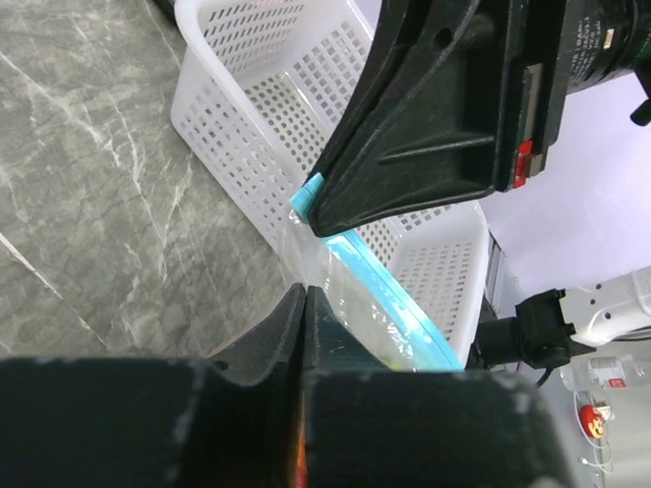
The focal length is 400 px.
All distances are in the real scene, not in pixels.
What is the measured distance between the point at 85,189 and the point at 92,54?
0.116 m

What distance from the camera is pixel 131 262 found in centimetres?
27.1

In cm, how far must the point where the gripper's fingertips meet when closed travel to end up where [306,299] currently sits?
2.1

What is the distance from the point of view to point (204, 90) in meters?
0.270

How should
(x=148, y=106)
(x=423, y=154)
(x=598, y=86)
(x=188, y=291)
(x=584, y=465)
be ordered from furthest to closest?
(x=584, y=465) > (x=598, y=86) > (x=148, y=106) > (x=188, y=291) > (x=423, y=154)

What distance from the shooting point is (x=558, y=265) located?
2.581ft

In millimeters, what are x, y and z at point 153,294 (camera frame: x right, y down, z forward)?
(-118, 33, 275)

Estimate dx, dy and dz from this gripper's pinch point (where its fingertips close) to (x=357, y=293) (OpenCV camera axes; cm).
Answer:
(1.9, 0.1, 1.0)

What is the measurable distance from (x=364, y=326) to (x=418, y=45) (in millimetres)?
107

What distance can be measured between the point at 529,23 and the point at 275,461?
0.513 ft

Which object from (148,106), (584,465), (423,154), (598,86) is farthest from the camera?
(584,465)

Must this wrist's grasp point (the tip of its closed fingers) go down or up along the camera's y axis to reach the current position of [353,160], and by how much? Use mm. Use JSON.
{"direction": "up", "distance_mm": 49}

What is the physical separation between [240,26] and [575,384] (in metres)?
0.899

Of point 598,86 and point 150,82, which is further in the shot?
point 598,86

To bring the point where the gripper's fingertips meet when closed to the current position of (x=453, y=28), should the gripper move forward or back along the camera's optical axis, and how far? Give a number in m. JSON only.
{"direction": "back", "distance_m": 0.019}

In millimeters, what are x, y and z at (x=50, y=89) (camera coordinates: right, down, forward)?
(-188, -107, 270)

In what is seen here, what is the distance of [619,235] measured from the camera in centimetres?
70.7

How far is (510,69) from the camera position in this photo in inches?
5.58

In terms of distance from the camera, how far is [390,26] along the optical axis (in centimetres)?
15.3

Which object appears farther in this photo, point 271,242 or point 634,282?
point 634,282

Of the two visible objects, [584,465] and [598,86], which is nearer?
[598,86]

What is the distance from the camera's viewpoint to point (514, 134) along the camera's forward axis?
0.501ft

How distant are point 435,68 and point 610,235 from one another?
753 mm

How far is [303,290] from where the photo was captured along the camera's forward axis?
139 mm

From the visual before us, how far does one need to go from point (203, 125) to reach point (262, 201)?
71 millimetres

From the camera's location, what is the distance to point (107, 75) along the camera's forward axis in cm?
30.4

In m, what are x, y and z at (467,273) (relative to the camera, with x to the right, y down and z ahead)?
(0.154, 0.029, 0.427)
